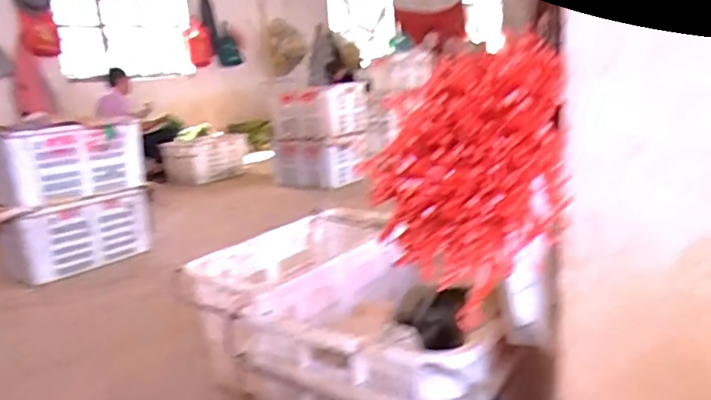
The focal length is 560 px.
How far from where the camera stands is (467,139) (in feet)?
1.769

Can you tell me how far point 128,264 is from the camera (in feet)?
8.776

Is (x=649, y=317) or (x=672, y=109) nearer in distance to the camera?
(x=672, y=109)

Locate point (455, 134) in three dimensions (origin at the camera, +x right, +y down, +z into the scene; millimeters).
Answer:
(96, -63, 540)

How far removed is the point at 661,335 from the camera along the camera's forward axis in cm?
57.1

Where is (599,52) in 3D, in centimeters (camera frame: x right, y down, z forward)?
(23.7, -14.3, 54.6)

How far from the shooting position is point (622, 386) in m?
0.611

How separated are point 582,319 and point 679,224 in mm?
151

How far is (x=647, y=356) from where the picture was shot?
587 mm

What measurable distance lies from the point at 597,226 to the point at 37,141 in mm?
2629

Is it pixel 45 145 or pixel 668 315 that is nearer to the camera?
pixel 668 315

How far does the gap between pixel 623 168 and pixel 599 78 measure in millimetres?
93

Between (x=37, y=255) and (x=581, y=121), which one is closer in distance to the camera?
(x=581, y=121)

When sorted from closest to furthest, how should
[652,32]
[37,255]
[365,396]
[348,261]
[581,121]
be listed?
[652,32], [581,121], [365,396], [348,261], [37,255]

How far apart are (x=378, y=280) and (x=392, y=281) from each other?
0.150 ft

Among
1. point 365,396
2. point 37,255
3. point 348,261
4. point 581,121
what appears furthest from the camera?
point 37,255

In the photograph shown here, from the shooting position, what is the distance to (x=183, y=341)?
174.5cm

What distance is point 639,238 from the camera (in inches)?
22.37

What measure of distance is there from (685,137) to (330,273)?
839 millimetres

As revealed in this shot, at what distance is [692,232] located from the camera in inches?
20.95

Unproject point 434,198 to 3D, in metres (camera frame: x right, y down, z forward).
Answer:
(0.077, -0.001, 0.551)

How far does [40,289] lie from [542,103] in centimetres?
232.2

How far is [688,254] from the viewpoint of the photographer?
1.768ft
